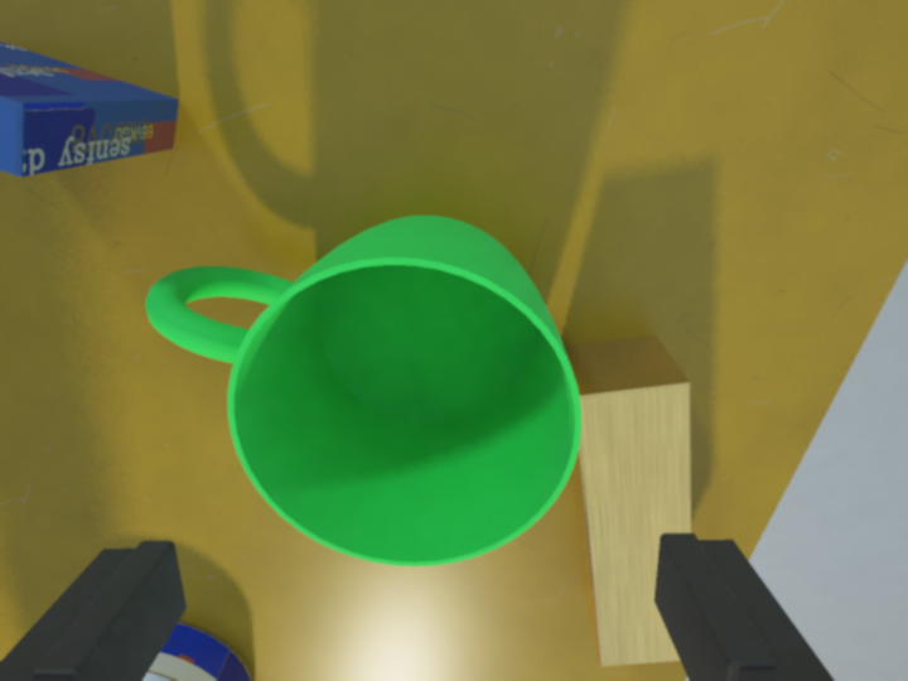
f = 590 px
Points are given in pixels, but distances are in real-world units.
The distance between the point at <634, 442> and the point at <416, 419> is 8.4 cm.
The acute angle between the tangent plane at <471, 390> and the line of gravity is 90 deg.
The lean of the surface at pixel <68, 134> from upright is 0 deg.
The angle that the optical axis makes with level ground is 67 deg.
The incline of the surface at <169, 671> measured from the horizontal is 88 deg.
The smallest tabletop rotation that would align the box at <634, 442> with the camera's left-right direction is 81 deg.
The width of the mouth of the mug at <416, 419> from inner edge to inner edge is 8.8 cm.
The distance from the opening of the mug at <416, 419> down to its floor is 7.0 cm.
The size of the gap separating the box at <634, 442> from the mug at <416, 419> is 0.6 cm.
